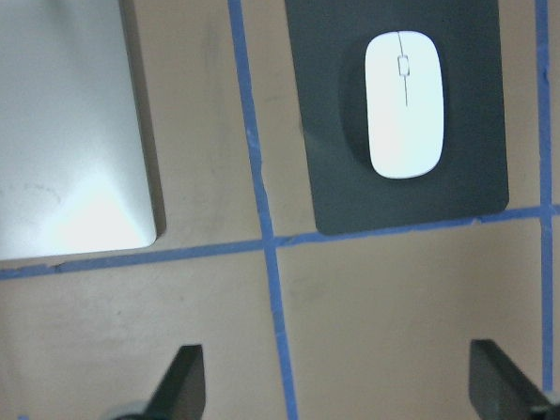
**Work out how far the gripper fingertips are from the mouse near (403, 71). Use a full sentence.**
Distance from the claw tips to the mouse near (403, 71) is estimated at 232 mm.

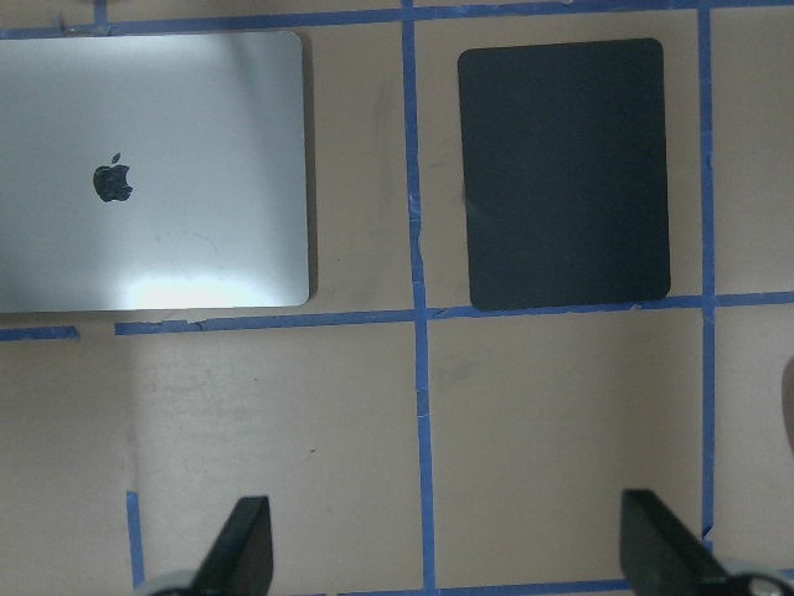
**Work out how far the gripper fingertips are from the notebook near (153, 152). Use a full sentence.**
Distance from the claw tips to the notebook near (153, 152) is estimated at 401 mm.

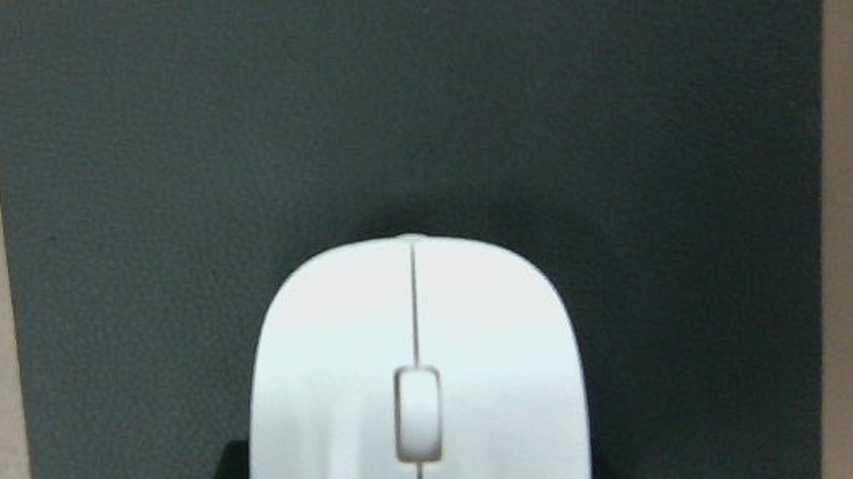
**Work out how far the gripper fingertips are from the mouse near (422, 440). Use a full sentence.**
Distance from the claw tips to the mouse near (422, 440) is estimated at 36 mm.

